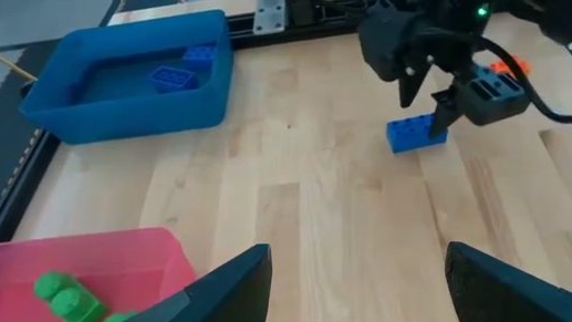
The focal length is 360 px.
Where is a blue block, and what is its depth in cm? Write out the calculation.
Pixel: (407, 131)
Edges: (414, 117), (420, 148)
Size in the image = sqrt((420 - 414)^2 + (148 - 117)^2) = 32 px
True size ≈ 3.7 cm
Distance from the camera = focal length * true size / size in the image = 360 * 3.7 / 32 = 41.6 cm
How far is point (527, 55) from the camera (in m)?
0.492
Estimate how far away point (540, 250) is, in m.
0.338
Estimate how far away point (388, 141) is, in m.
0.427
